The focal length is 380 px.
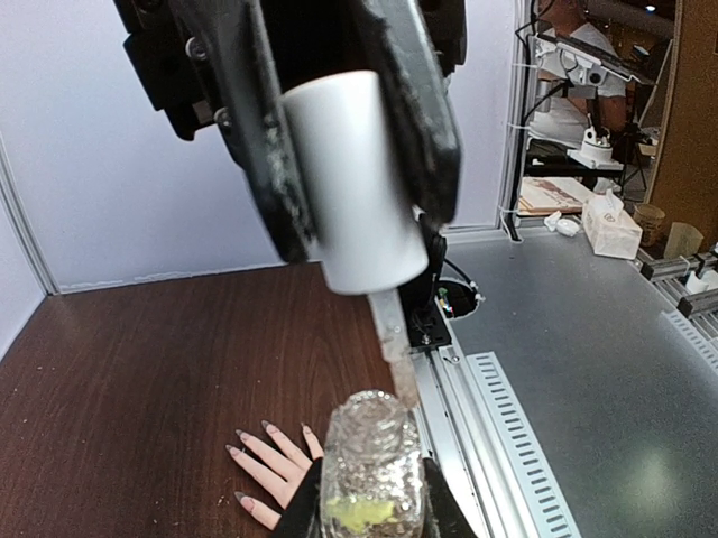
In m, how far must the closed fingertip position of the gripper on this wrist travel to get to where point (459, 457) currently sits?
0.300

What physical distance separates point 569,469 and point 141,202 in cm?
76.9

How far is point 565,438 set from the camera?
0.350m

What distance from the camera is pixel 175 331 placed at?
52.4cm

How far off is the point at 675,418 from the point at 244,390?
0.544m

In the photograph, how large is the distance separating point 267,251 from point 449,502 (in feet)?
2.190

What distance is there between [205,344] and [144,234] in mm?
304

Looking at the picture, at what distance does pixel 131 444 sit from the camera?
35.8 cm

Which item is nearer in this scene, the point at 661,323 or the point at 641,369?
the point at 641,369

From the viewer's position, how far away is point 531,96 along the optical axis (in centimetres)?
57.9

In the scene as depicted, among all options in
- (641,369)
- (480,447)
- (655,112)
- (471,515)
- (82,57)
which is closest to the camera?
(471,515)

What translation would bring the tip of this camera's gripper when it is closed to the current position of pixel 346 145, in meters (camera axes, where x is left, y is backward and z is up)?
(0.004, 0.041, 0.073)

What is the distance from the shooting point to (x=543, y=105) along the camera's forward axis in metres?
0.602

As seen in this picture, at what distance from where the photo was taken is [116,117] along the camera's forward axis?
20.21 inches

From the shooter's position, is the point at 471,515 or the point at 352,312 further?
the point at 352,312

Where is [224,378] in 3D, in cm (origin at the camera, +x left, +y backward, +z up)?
(18.4, -44.8, -12.4)

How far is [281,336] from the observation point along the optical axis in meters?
0.511

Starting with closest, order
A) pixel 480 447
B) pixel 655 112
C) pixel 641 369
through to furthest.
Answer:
pixel 480 447 → pixel 641 369 → pixel 655 112

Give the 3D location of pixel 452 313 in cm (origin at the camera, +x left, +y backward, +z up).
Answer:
(-12.1, -53.3, -4.6)

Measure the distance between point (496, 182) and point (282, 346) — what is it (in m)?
0.500

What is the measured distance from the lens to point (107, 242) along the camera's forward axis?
63.5 cm

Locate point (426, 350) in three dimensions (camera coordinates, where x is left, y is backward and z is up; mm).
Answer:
(-74, -476, -89)

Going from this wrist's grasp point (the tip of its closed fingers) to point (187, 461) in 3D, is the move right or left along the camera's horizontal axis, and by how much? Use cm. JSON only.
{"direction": "left", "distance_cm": 19.8}

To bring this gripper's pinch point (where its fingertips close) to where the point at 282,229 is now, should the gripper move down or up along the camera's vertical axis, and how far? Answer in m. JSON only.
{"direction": "up", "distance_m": 0.061}

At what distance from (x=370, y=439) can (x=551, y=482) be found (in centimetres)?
34.5

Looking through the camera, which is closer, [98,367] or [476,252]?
[98,367]

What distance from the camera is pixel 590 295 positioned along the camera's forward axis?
0.548 m
